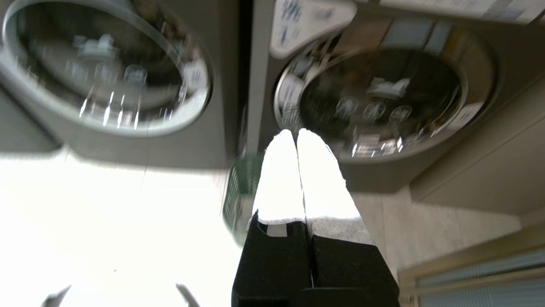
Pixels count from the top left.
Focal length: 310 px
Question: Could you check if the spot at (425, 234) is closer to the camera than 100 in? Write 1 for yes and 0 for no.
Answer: 1

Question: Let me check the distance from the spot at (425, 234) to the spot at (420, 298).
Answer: 12.8 in

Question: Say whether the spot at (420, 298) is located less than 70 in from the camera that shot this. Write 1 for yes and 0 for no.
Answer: 1

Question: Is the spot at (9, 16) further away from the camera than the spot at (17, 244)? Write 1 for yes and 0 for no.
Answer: 0

